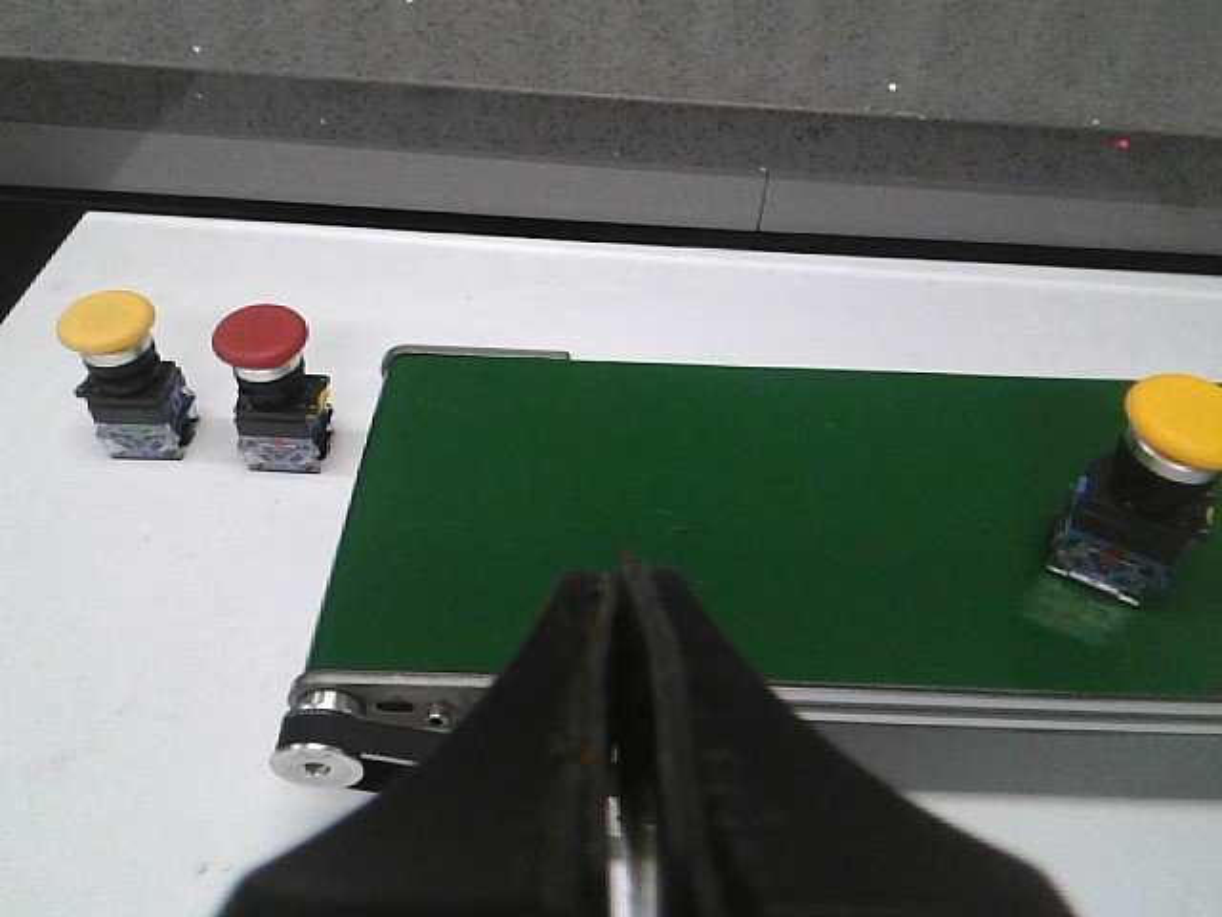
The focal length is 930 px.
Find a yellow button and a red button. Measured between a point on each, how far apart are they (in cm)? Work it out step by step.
Yellow button: pixel (1173, 409), depth ≈ 30.3 cm
Red button: pixel (260, 335), depth ≈ 39.7 cm
Gap in the image plane ≈ 33.0 cm
Depth gap = 39.7 - 30.3 = 9.4 cm
Straight-line distance = √(gap in the image plane² + depth gap²) = √(33.0² + 9.4²) = 34.3 cm
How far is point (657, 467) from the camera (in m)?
0.363
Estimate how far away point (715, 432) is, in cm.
37.7
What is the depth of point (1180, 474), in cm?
30.1
